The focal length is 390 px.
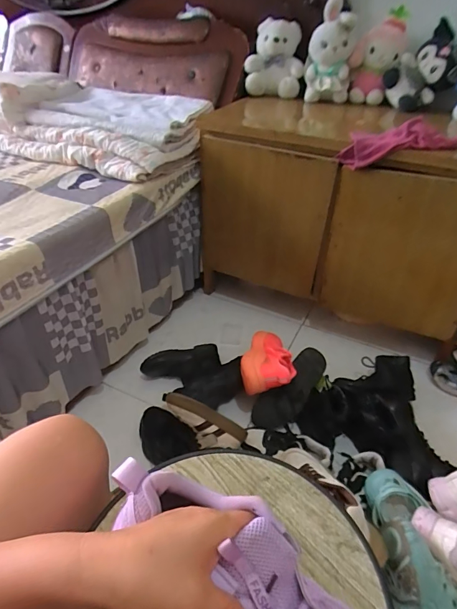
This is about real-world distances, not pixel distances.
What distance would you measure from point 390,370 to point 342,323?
26.6 centimetres

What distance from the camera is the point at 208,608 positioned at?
9.48 inches

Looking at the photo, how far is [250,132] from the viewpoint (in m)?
0.939

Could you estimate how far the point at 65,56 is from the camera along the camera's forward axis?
1.259 m

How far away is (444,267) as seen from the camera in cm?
91.2

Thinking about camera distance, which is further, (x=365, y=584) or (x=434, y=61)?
(x=434, y=61)

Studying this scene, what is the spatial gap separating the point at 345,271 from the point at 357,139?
32.5cm

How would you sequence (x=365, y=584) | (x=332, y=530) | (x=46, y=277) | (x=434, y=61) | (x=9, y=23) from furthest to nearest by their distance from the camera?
(x=9, y=23) → (x=434, y=61) → (x=46, y=277) → (x=332, y=530) → (x=365, y=584)

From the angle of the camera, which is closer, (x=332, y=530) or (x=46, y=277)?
(x=332, y=530)

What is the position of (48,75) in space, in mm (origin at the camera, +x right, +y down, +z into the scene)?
(-583, -740, 1249)

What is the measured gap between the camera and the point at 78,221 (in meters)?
0.797

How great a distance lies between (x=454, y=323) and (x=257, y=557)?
90.9 centimetres

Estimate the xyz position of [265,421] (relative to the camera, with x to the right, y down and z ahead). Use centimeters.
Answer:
(8.8, 27.8, 91.9)

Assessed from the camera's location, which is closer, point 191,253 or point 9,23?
point 191,253

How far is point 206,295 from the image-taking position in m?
1.337

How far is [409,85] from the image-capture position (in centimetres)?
106.0

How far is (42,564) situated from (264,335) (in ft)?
2.609

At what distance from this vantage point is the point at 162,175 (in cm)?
97.1

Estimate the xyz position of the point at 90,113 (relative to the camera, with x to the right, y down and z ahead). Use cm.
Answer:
(-37.3, -51.7, 104.5)

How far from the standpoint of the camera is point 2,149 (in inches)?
41.91

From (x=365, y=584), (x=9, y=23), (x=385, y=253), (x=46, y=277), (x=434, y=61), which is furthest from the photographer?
(x=9, y=23)

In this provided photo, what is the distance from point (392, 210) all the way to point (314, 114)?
1.575 ft

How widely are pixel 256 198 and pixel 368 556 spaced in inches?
35.24
